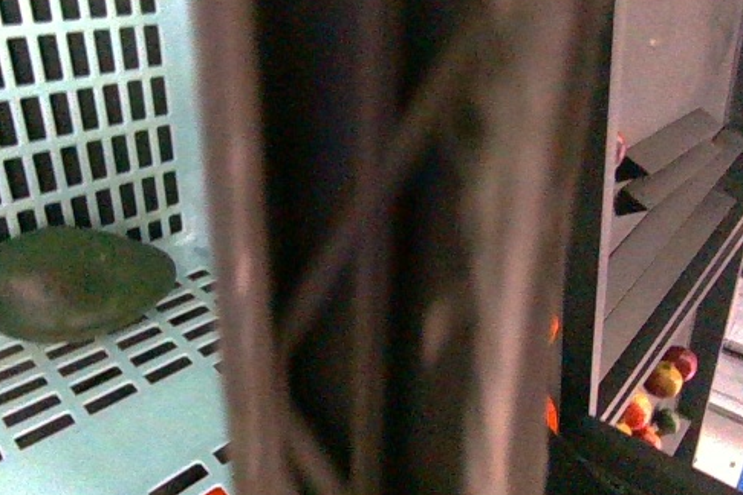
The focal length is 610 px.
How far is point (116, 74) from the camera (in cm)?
31.2
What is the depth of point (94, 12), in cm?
29.5
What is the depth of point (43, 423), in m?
0.263
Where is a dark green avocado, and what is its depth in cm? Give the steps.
Pixel: (71, 287)
Edges: (70, 226), (70, 342)
Apparent size = 342 - 226 = 116 px
Physical size: about 5.6 cm
Distance = focal length * physical size / apparent size = 610 * 5.6 / 116 = 29.4 cm
